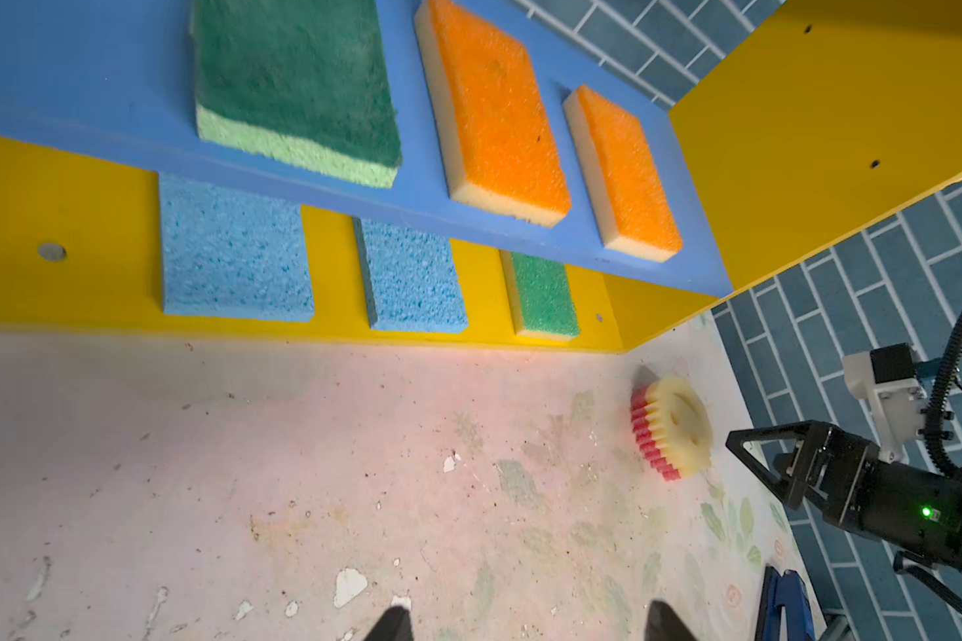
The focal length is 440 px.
Q1. Would the green scouring sponge at <293, 98> have to shift to the right or to the left to be centred horizontally in the shot? Return JSON.
A1. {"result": "right"}

Q2. Which sideways direction is away from the orange sponge at <499, 150> for the gripper, left or right? Return JSON.
A2. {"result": "right"}

Q3. I need the gripper to get closer to the orange sponge at <499, 150>. In the image, should it go down or up? Return JSON.
A3. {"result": "up"}

